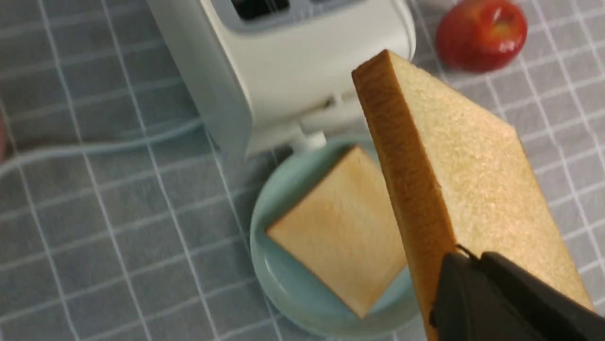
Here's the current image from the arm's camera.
**does the cream-white bread machine at [283, 71] sit closer to the lens than the spot at pixel [196, 228] does
1: No
2: Yes**
2: Yes

**Quick one: the spot at pixel [375, 33] nearer the lens than the red apple at [481, 34]?
1: No
2: Yes**
2: Yes

**Give me the range from the camera to the mint-green plate at [283, 289].
1: 56 cm
2: 38 cm**
2: 38 cm

**Camera-to-spot at pixel [30, 124] range?
1: 34 cm
2: 20 cm
3: 12 cm
4: 7 cm**
1: 34 cm

**The spot at pixel [314, 195]: less than 20 cm from camera?
1: No
2: Yes**
1: No

**Find the distance between the mint-green plate at [283, 289] and the cream-white bread machine at [283, 71].
1: 40 cm
2: 21 cm
3: 11 cm
4: 6 cm**
2: 21 cm

